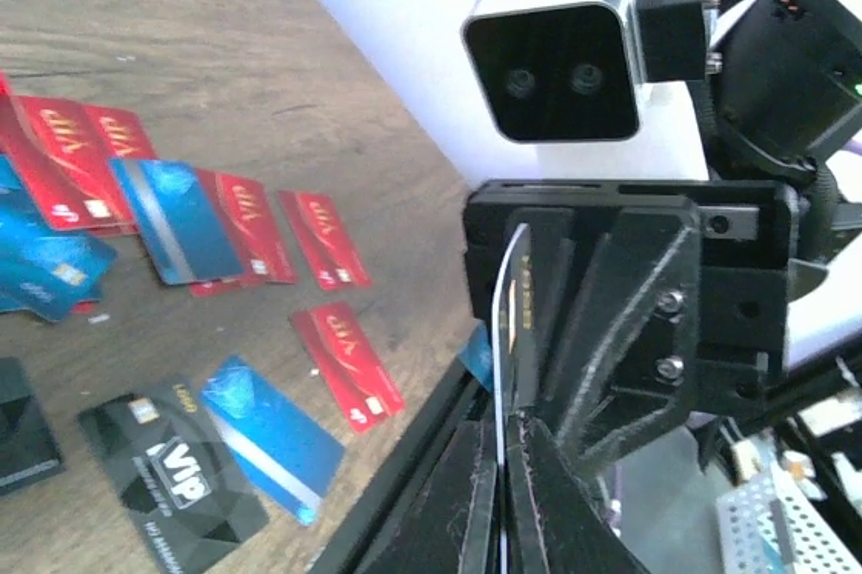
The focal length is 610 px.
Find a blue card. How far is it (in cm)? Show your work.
Location: (285, 453)
Edge pixels: (205, 385), (327, 489)
Size in the image = √((327 − 205)² + (489 − 385)²) = 160 px
Real size ≈ 8.5 cm
Distance from the camera = focal length × real size ÷ size in the image = 610 × 8.5 ÷ 160 = 32.4 cm
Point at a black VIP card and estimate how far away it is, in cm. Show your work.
Location: (190, 500)
Edge pixels: (129, 394), (222, 557)
Size in the image = √((222 − 129)² + (557 − 394)²) = 188 px
Real size ≈ 8.4 cm
Distance from the camera = focal length × real size ÷ size in the image = 610 × 8.4 ÷ 188 = 27.3 cm
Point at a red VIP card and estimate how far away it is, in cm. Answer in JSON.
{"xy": [327, 245], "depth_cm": 44.8}
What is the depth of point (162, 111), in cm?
39.7
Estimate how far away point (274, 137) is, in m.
0.478
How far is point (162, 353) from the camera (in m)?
0.298
